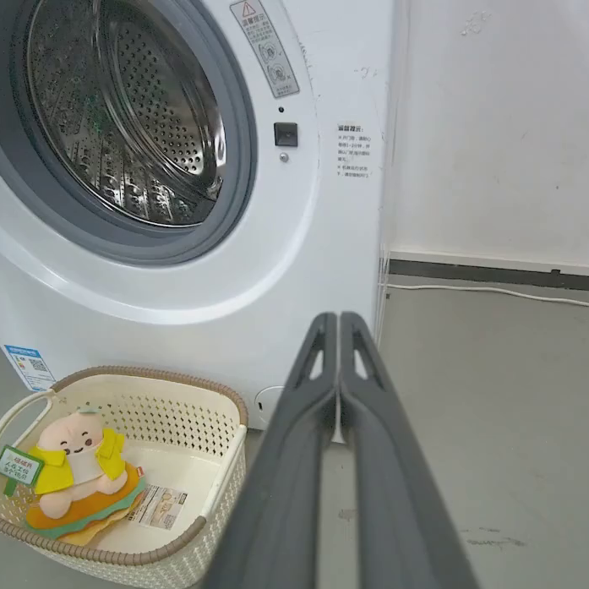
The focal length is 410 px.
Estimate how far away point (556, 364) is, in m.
0.792
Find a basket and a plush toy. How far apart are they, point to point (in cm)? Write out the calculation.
Basket: at (178, 415), depth ≈ 61.7 cm
Plush toy: at (88, 487), depth ≈ 51.6 cm
Offset in the image plane ≈ 10.3 cm
Depth offset = 61.7 - 51.6 = 10.1 cm
Distance = √(offset in the image plane² + depth offset²) = √(10.3² + 10.1²) = 14.4 cm
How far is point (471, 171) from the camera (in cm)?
86.7
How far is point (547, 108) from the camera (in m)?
0.775
